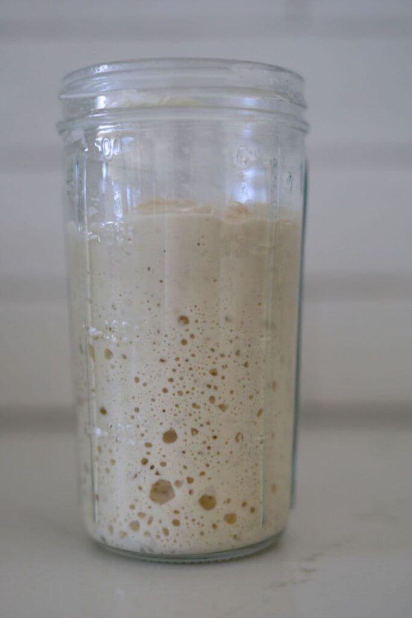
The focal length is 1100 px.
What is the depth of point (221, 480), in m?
0.375
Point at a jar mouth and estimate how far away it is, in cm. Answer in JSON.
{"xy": [181, 87], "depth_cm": 37.1}
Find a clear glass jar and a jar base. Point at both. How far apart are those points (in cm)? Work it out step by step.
Clear glass jar: pixel (184, 300), depth ≈ 36.8 cm
Jar base: pixel (195, 556), depth ≈ 37.5 cm
Offset in the image plane ≈ 8.8 cm
Depth offset = 37.5 - 36.8 = 0.7 cm
Distance = sqrt(offset in the image plane^2 + depth offset^2) = sqrt(8.8^2 + 0.7^2) = 8.8 cm
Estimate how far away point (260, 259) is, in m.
0.377
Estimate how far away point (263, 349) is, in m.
0.383
